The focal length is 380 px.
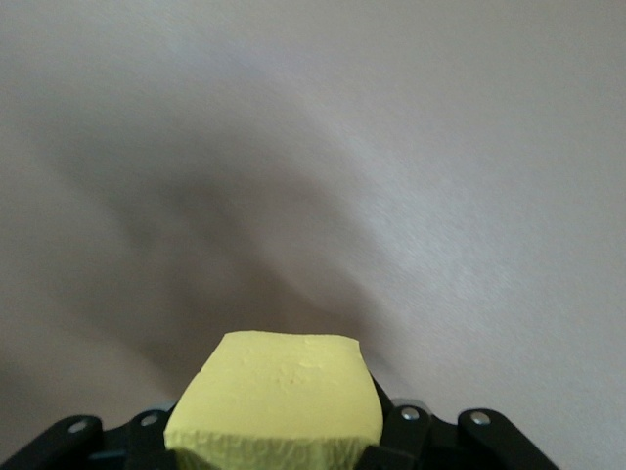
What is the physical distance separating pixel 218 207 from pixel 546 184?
0.149 metres

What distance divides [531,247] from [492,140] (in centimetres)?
5.2

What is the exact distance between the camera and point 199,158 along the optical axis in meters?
0.169

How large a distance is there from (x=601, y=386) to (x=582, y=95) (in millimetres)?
136

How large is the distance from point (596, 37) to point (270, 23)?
141 mm

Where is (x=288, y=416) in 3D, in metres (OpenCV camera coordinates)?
(-0.007, 0.046, 0.097)

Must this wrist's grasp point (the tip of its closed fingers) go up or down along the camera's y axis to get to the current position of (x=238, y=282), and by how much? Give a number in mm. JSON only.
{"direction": "up", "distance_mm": 39}

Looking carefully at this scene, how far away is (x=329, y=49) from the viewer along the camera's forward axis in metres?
0.164

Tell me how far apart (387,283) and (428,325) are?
0.093 ft

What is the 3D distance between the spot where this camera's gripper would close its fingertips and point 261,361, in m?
0.048

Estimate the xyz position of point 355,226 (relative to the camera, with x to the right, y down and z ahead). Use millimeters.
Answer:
(18, -4, 172)

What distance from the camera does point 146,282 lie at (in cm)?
17.6

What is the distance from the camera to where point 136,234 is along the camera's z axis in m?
0.173

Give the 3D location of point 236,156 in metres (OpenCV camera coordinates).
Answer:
(-0.035, -0.036, 0.169)

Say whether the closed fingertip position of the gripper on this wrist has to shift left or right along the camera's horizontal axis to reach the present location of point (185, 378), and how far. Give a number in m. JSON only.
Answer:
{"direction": "left", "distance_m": 0.052}

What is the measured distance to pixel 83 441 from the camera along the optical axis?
0.324 feet

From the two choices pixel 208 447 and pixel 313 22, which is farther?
pixel 313 22

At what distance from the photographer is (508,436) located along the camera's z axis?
100 millimetres

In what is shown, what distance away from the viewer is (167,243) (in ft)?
0.569

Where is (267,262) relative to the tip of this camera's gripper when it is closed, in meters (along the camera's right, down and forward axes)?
(-0.011, -0.048, 0.011)

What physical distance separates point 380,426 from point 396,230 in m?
0.090

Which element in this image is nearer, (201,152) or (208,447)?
(208,447)

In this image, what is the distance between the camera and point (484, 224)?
17.2 cm

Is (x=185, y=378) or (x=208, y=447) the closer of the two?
(x=208, y=447)

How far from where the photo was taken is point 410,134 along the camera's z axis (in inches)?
6.60
